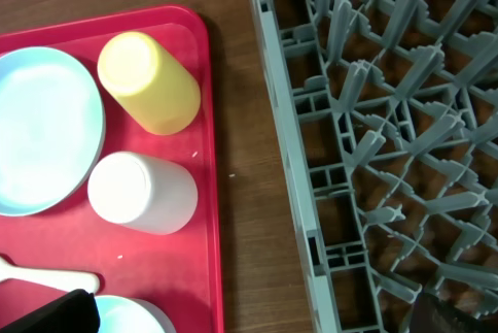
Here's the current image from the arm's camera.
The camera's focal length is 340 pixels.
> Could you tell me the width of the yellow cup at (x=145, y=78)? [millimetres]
60 mm
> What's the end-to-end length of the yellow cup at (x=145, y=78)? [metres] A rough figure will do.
0.10 m
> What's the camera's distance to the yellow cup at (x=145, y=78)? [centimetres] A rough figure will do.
27 cm
